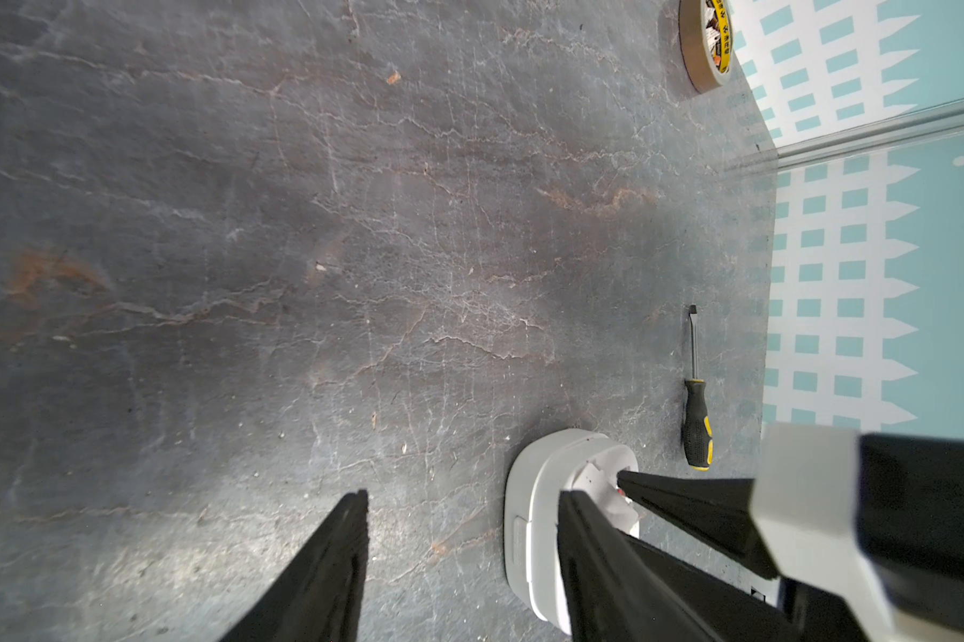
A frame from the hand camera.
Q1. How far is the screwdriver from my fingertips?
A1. The gap is 0.36 m.

